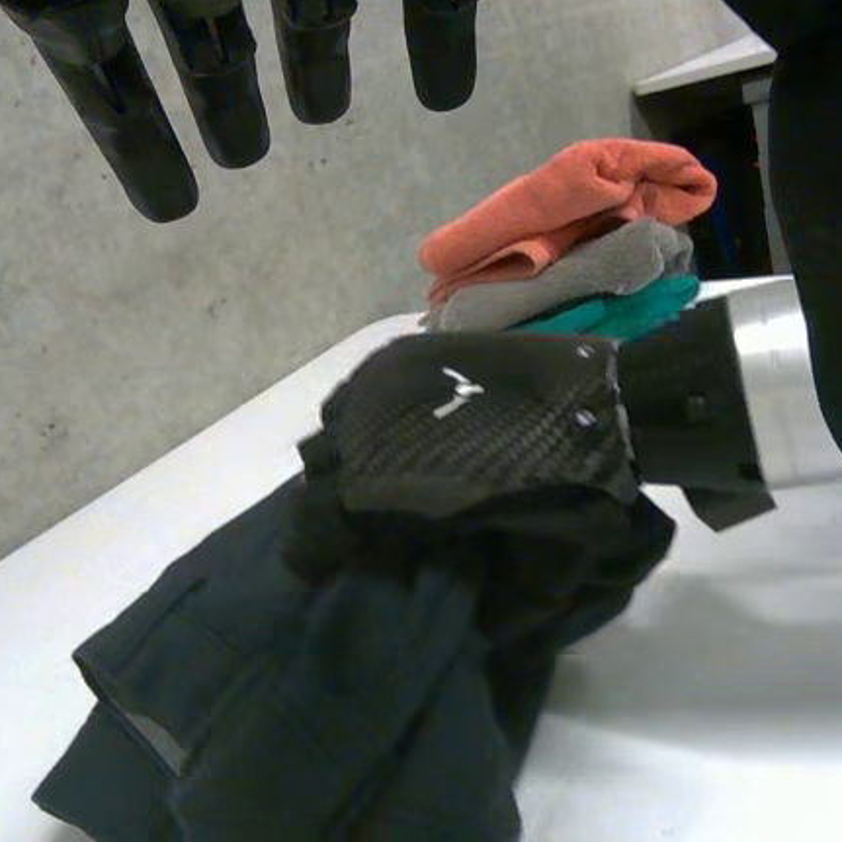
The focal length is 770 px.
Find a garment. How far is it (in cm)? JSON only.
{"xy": [598, 186], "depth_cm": 56.2}
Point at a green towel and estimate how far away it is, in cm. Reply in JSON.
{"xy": [610, 315], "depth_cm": 60.9}
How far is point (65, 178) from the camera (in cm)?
67.8
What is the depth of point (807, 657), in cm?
30.2
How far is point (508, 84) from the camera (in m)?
1.279
